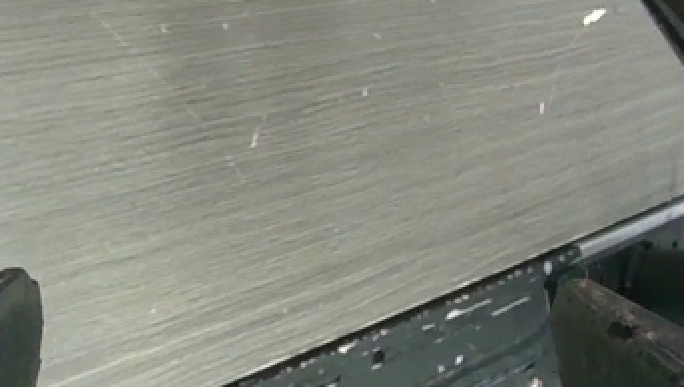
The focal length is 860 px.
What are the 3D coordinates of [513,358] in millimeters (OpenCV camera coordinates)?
(111, 108, 570)

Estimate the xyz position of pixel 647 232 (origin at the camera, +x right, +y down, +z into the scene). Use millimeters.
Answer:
(231, 29, 663)

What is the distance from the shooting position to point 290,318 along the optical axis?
0.450m

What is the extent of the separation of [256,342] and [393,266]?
101 mm

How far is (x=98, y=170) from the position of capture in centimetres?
37.9

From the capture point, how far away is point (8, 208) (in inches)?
13.90

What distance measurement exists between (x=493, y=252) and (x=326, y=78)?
0.562 ft

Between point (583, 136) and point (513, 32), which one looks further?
point (583, 136)

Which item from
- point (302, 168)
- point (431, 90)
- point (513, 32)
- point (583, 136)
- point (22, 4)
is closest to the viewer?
point (22, 4)

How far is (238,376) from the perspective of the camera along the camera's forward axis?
0.430 meters

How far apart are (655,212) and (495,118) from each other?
20.1cm

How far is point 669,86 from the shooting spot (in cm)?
68.6

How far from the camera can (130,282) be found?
1.281ft

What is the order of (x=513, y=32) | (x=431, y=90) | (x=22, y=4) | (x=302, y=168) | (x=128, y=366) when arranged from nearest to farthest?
1. (x=22, y=4)
2. (x=128, y=366)
3. (x=302, y=168)
4. (x=431, y=90)
5. (x=513, y=32)

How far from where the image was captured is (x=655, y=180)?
0.675m

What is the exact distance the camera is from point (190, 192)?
41.0 centimetres

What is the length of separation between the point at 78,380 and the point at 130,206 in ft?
0.262

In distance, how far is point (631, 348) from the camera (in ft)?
0.378

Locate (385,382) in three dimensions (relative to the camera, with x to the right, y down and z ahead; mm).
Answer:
(24, 108, 497)

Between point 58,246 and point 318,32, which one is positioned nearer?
point 58,246

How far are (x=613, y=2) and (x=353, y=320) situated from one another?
0.322m

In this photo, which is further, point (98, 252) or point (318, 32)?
point (318, 32)

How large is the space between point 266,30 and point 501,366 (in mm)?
271
